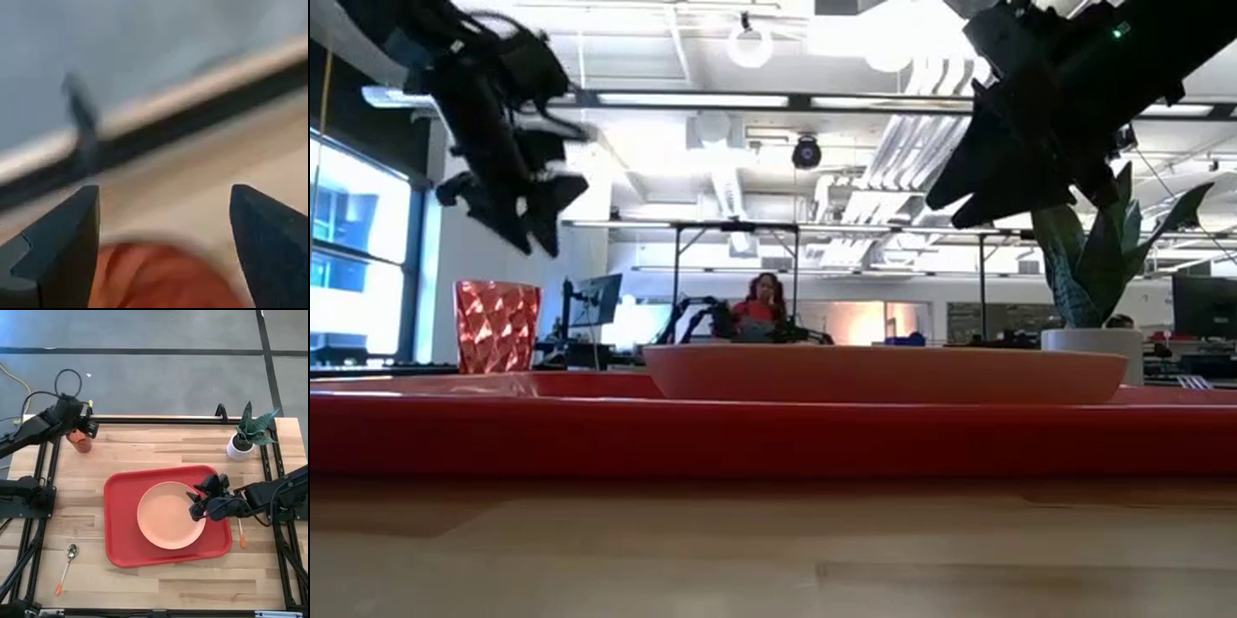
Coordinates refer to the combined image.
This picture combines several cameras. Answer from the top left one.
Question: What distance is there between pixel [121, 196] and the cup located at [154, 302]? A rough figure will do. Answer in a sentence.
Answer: The distance from pixel [121, 196] to the cup located at [154, 302] is 0.07 metres.

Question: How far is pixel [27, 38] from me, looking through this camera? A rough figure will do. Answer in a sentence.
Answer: By my estimate, pixel [27, 38] is 1.34 metres from the camera.

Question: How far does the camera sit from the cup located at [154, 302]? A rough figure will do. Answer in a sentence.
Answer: The distance between the lens and the cup located at [154, 302] is 0.24 metres.

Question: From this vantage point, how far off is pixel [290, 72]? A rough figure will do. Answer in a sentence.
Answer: Pixel [290, 72] sits 0.29 metres from the camera.

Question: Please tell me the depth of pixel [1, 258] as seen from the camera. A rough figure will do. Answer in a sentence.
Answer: Pixel [1, 258] lies at roughly 0.06 metres from the camera.

